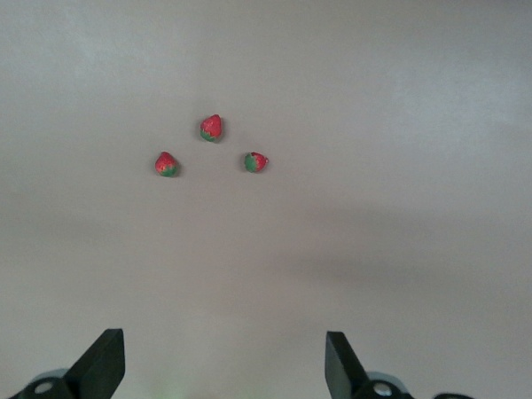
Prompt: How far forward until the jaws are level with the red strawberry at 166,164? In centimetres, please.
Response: 36.8 centimetres.

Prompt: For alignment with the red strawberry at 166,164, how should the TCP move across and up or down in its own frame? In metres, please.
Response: Left by 0.113 metres; up by 0.093 metres.

